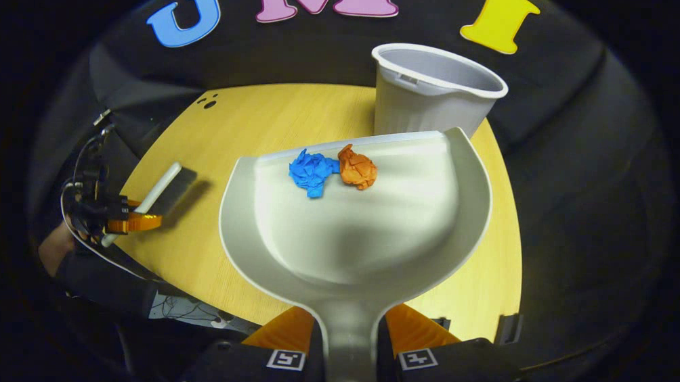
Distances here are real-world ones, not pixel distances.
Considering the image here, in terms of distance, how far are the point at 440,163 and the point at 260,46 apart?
0.583m

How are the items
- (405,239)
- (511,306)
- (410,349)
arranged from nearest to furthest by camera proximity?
(410,349), (405,239), (511,306)

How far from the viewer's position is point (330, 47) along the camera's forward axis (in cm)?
43.6

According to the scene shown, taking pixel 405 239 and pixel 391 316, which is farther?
pixel 405 239

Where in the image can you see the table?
(240, 123)

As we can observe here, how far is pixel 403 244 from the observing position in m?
0.131

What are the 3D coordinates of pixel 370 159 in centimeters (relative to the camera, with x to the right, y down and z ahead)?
(2.2, -2.6, 15.4)

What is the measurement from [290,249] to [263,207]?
45mm

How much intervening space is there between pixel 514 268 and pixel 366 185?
328 mm

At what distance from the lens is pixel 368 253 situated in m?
0.133

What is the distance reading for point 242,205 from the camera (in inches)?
6.05

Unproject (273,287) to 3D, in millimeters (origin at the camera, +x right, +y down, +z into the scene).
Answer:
(-39, 62, 110)

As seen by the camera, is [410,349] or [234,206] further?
[234,206]

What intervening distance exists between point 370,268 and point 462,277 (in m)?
0.223

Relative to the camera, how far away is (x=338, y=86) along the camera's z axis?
1.755ft

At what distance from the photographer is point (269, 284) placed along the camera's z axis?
0.111 meters

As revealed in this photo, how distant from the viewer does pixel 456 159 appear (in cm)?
14.1

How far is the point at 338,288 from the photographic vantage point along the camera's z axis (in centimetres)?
12.0
